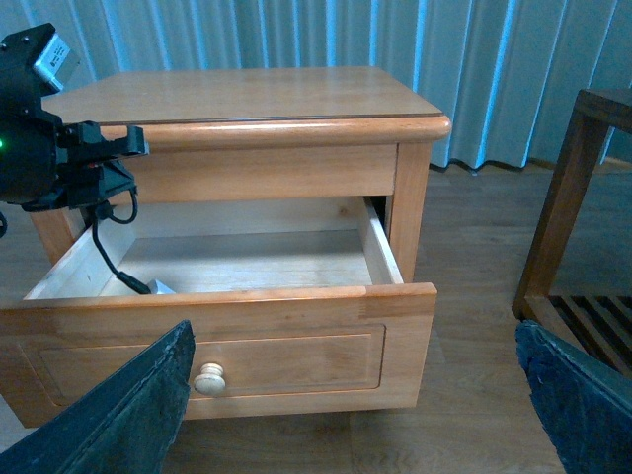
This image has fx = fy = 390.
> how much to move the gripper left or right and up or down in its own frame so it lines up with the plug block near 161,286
It's 18 centimetres to the left and 19 centimetres down in the gripper's frame.
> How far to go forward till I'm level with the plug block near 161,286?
Approximately 28 centimetres.
